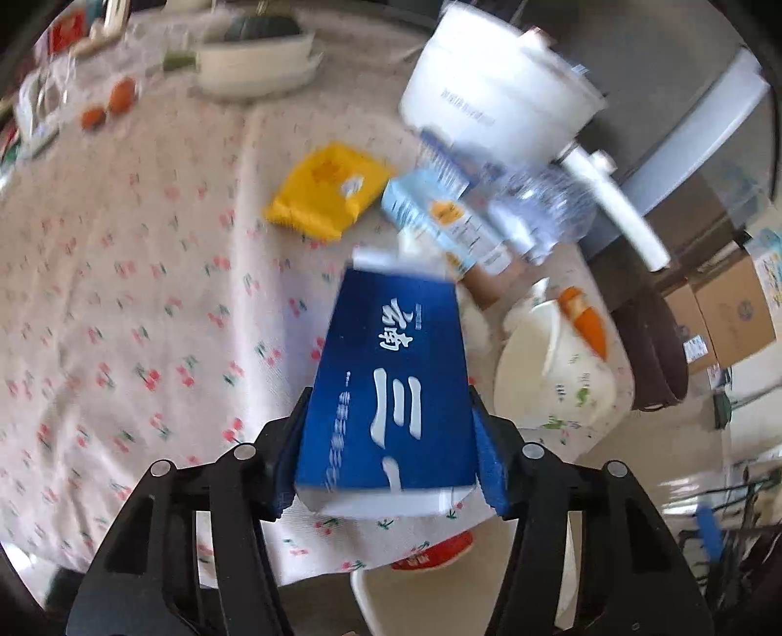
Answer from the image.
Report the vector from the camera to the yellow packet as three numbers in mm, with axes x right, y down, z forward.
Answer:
[-43, -107, 218]
